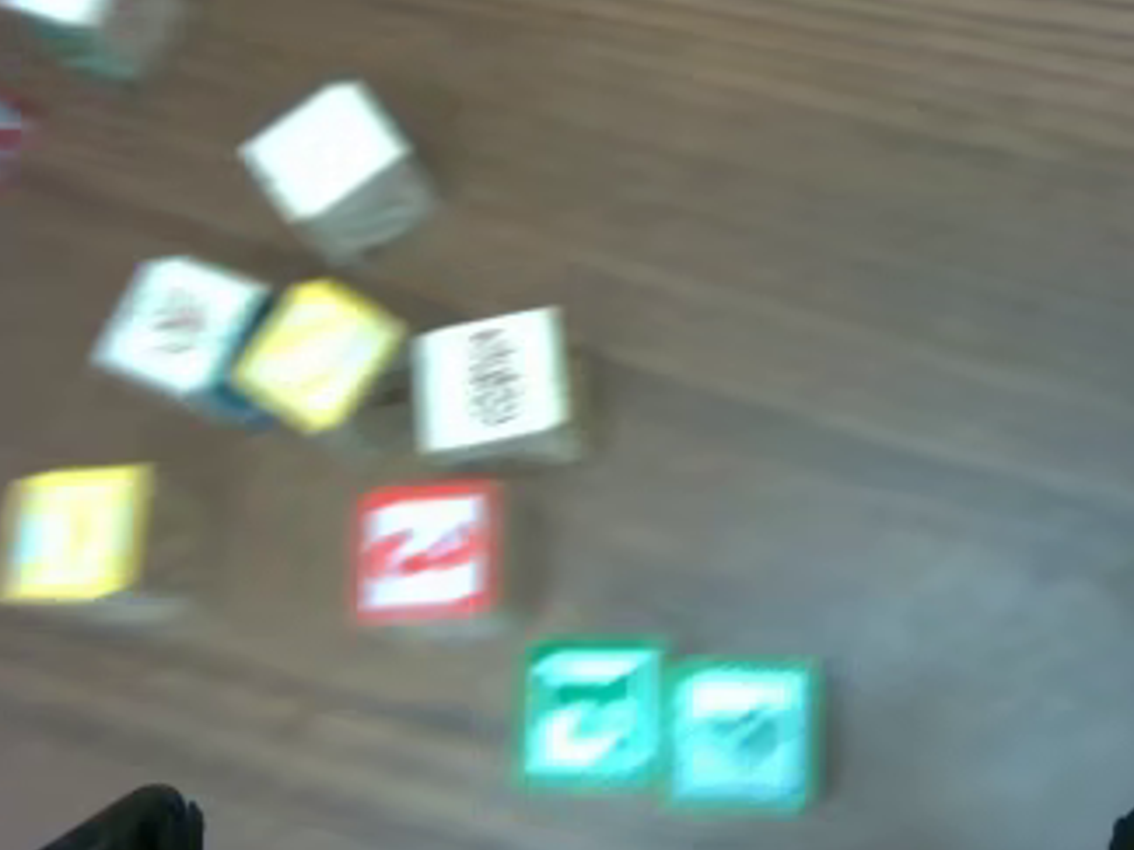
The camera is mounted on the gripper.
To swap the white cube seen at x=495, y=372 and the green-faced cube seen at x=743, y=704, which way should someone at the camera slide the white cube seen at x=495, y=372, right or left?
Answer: right
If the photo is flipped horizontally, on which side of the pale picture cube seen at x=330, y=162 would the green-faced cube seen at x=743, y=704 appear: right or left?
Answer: left
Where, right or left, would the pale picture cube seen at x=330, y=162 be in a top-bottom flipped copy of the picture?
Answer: left
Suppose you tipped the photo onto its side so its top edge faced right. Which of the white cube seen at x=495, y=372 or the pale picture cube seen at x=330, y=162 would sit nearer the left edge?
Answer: the white cube
